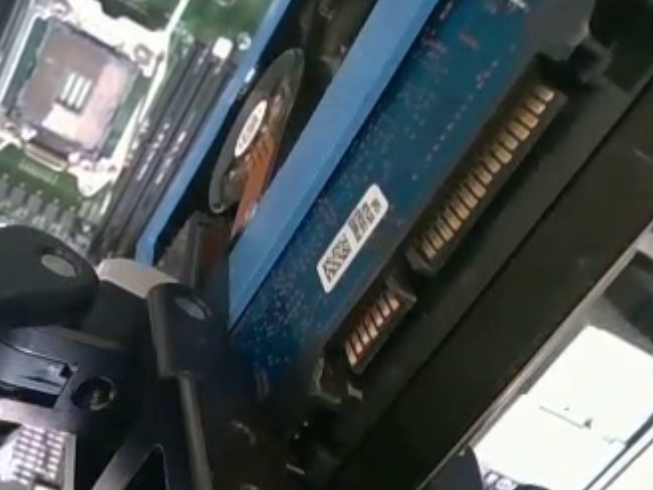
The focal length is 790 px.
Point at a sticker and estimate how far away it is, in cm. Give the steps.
Location: (369, 210)
Edges: (321, 281), (382, 193)
Size in pixels = √((382 - 321)² + (281 - 193)²) = 107 px
Real size ≈ 1.5 cm
Depth = focal length × real size / size in pixels = 790 × 1.5 / 107 = 11.1 cm
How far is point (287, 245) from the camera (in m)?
0.128
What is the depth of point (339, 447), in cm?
10.6
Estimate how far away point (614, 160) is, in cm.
8.5
